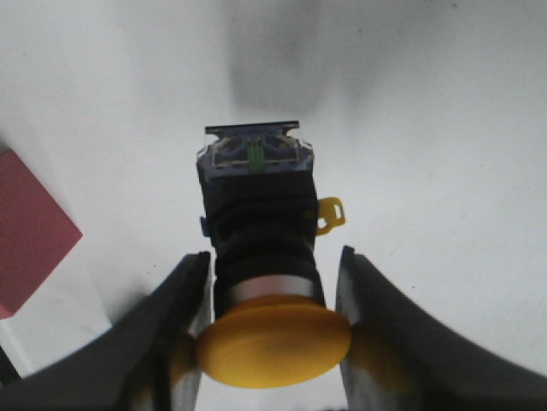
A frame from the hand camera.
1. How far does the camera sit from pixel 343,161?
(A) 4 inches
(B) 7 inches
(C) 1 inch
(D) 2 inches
(B)
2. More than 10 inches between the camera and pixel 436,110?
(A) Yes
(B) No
(B)
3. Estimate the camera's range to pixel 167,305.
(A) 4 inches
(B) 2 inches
(A)
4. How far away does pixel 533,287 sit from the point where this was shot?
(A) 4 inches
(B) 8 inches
(B)
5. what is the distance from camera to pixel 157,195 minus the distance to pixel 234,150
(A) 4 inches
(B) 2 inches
(A)
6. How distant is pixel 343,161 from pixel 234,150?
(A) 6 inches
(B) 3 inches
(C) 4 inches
(B)
